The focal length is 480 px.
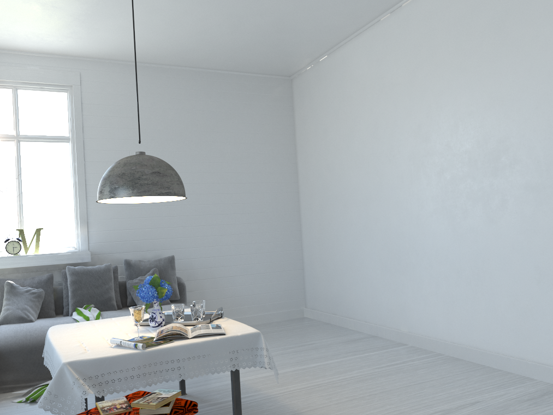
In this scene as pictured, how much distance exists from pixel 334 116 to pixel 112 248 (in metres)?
3.37

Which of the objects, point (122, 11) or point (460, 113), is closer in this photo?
point (460, 113)

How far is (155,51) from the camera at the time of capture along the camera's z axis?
20.2 ft

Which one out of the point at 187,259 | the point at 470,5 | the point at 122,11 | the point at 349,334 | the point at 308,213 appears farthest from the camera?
the point at 308,213

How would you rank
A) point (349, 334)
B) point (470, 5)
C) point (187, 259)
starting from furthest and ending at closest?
point (187, 259) → point (349, 334) → point (470, 5)

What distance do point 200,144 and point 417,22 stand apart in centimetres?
326

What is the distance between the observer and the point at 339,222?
21.1 feet

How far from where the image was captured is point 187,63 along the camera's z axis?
261 inches

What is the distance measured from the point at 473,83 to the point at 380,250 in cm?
214

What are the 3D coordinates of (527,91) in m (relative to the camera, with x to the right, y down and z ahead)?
(2.02, -0.94, 3.93)

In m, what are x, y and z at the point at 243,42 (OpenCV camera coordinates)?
(-0.41, -2.04, 6.03)

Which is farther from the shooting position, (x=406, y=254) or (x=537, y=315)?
(x=406, y=254)

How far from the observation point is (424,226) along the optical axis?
16.4 ft

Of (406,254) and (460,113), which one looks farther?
(406,254)

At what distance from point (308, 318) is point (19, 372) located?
3.93 m

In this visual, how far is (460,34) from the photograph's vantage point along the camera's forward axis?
452cm

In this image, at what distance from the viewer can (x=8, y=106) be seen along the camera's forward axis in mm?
5871

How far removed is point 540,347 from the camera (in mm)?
3871

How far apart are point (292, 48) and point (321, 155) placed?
1.47 metres

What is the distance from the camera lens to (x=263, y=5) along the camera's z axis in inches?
200

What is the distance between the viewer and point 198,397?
3932 mm

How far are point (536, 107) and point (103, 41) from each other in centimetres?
466

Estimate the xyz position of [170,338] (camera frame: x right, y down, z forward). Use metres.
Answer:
(-0.64, 0.79, 2.91)
